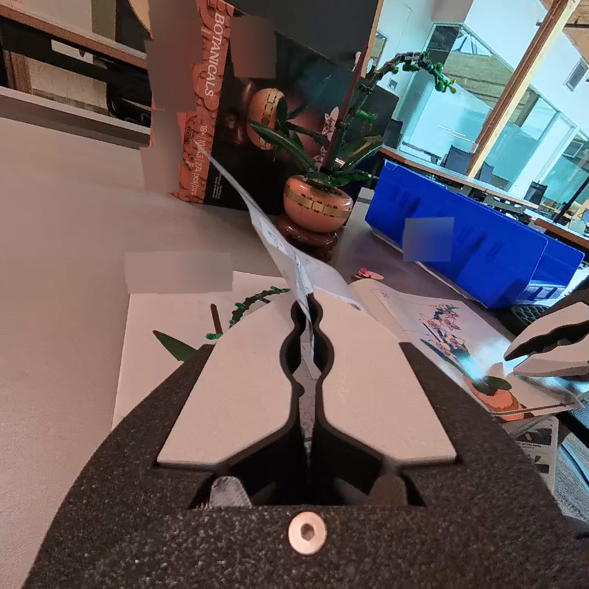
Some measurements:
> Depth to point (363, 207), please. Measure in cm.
It's roughly 72.9 centimeters from the lens.
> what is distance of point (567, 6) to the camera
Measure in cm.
It's 354.7 centimeters away.
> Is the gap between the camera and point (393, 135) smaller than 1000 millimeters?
No.
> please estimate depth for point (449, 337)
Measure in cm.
Depth: 31.4 centimeters.
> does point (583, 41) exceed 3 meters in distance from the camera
Yes.
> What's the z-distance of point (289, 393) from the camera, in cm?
Somewhere near 7.8 centimeters.
